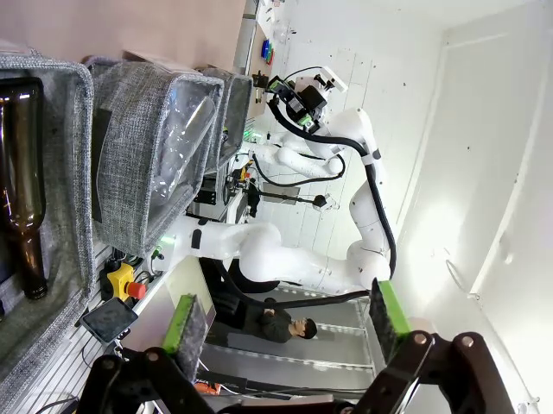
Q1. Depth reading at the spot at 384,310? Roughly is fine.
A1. 119 millimetres

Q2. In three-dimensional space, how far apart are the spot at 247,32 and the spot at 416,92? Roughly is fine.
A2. 2582 millimetres

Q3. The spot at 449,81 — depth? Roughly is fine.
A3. 2859 millimetres

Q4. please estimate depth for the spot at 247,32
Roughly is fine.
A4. 1455 millimetres

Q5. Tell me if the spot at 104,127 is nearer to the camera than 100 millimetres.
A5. no

